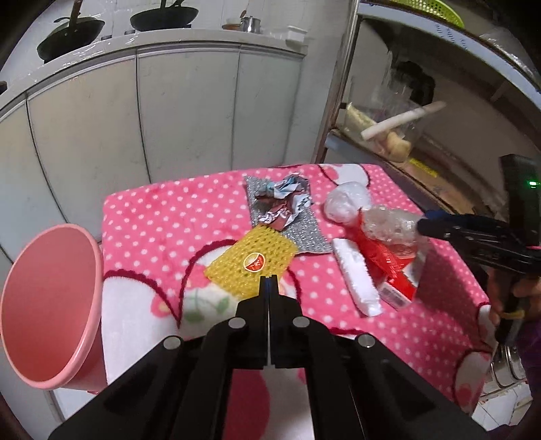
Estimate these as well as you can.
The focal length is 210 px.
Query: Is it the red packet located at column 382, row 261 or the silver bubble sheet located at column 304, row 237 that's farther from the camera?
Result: the silver bubble sheet
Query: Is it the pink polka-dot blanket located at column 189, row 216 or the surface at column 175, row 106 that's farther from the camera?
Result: the surface at column 175, row 106
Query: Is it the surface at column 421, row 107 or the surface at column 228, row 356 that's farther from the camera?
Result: the surface at column 421, row 107
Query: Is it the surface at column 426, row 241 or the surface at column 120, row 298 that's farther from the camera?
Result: the surface at column 426, row 241
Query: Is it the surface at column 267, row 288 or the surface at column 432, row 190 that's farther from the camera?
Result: the surface at column 432, row 190
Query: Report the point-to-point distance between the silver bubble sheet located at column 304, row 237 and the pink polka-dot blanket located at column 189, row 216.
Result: 13.8 centimetres
